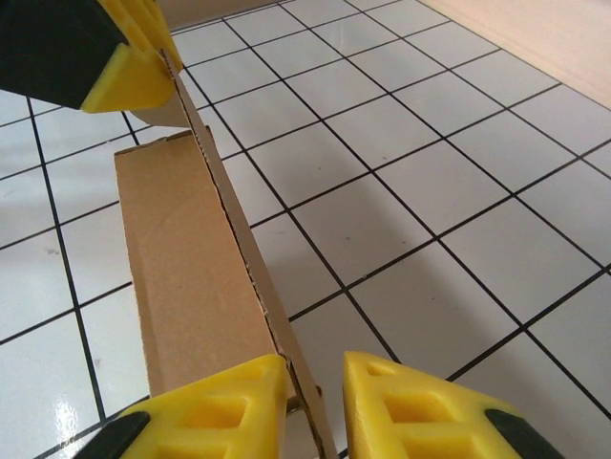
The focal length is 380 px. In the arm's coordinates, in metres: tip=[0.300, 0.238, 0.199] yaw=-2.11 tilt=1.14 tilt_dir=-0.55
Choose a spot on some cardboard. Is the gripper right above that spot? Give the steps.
Cardboard: pixel (213, 315)
Where the gripper would land: below the image
Error right in the image ≈ -0.035 m
Error up in the image ≈ 0.031 m
Image right, in the arm's axes = (cos(yaw), sin(yaw)) = (cos(-2.11), sin(-2.11)) = (-0.513, -0.858)
Image up, in the arm's axes = (-sin(yaw), cos(yaw)) = (0.858, -0.513)
Move = error right × image right + error up × image up = -0.035 × (-0.513, -0.858) + 0.031 × (0.858, -0.513) = (0.045, 0.014) m
Target = tip + move = (0.300, 0.238) + (0.045, 0.014) = (0.345, 0.252) m
Distance to move = √(0.045² + 0.014²) = 0.047 m
Lined up (within 0.02 m)? 0.047 ≥ 0.02, so no
